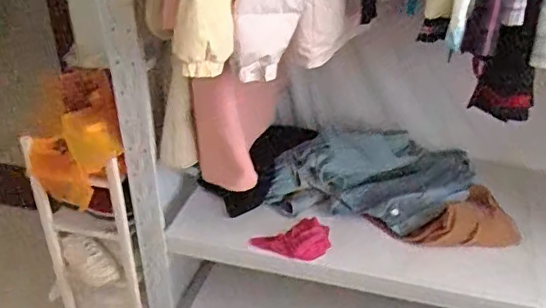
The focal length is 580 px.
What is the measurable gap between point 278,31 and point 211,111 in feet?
1.136

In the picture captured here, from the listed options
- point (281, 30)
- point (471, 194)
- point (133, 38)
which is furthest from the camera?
point (471, 194)

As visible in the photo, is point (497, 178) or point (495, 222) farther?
point (497, 178)

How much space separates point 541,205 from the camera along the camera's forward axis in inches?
66.16

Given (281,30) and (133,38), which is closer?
(281,30)

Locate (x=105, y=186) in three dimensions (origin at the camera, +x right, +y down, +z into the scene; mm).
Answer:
(-392, 76, 1353)

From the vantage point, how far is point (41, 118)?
4.378 feet

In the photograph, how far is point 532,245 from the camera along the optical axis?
5.590ft

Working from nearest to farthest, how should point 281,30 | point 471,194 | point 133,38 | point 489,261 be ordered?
point 281,30 < point 133,38 < point 471,194 < point 489,261

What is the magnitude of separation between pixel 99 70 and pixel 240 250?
543mm

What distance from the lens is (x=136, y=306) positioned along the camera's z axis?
61.21 inches

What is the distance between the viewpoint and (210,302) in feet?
5.083

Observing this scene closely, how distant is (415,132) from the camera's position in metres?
1.722

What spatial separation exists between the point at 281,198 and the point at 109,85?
0.511 meters

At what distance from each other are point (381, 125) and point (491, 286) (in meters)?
0.588

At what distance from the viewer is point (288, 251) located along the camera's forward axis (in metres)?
1.406

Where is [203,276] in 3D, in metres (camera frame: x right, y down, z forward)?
(-0.180, 0.317, 1.498)

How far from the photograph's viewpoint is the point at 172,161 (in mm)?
1405

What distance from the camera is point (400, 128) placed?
1.715 metres

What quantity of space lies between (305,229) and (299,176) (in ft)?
0.490

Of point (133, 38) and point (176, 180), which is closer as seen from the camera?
point (133, 38)

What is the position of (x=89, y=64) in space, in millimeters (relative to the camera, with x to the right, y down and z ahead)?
(-417, -203, 1315)

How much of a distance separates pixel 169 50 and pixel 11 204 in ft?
3.705
